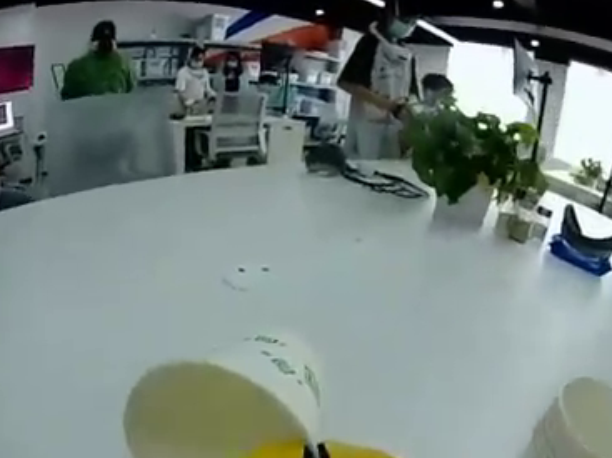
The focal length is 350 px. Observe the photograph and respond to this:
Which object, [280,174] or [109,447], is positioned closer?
[109,447]

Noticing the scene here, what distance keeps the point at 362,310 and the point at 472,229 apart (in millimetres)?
495

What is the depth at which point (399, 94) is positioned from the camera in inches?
60.23

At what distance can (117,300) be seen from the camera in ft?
1.276

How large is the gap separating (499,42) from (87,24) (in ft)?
19.673

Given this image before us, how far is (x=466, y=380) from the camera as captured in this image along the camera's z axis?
12.29 inches

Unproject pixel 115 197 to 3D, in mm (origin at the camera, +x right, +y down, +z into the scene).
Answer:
(-458, -89, 765)

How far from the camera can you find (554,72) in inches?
163.64

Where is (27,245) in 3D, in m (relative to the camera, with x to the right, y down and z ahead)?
(-0.512, 0.010, 0.499)

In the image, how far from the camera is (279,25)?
518.7 centimetres

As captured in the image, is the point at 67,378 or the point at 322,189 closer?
the point at 67,378

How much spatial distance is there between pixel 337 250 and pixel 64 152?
3.047 feet

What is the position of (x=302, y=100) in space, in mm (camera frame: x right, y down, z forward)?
(-61, -2072, 5417)

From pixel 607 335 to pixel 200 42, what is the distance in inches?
201.28

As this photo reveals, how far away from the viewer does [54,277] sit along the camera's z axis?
418 mm

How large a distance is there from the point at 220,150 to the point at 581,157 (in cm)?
491.5

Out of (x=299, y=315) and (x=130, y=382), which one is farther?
(x=299, y=315)

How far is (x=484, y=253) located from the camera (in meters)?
0.640

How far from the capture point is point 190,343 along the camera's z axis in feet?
1.097

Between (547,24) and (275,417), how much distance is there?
18.060 feet

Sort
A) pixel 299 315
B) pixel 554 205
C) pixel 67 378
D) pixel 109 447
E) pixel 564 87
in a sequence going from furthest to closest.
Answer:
pixel 564 87 > pixel 554 205 > pixel 299 315 > pixel 67 378 > pixel 109 447

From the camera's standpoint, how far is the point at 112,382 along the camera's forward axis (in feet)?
0.882

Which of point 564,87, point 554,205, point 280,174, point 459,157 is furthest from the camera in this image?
point 564,87
